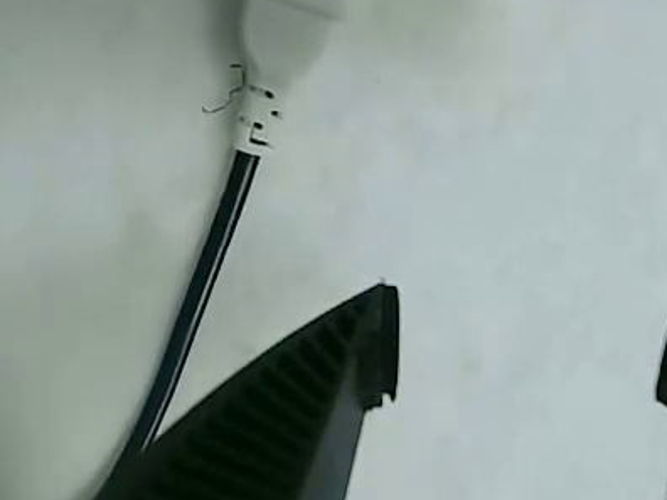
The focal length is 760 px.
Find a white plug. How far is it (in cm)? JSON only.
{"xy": [290, 17], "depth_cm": 17.1}
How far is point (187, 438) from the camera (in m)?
0.094
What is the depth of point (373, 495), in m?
0.199
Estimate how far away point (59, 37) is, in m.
0.164
